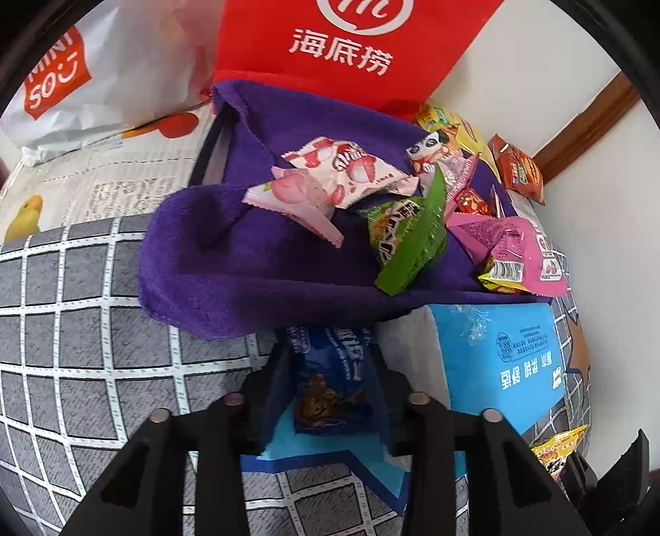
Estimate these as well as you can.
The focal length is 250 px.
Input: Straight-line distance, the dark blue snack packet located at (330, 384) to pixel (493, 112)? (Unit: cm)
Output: 52.9
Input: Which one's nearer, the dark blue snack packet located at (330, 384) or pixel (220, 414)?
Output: pixel (220, 414)
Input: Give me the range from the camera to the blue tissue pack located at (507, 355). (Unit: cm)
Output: 10.4
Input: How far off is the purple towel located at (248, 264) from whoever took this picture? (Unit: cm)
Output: 13.7
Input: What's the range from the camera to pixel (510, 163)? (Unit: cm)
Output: 34.6
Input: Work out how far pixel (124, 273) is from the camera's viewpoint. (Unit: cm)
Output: 10.9
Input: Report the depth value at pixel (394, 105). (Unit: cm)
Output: 21.3
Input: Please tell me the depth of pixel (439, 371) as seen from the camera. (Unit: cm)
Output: 9.4
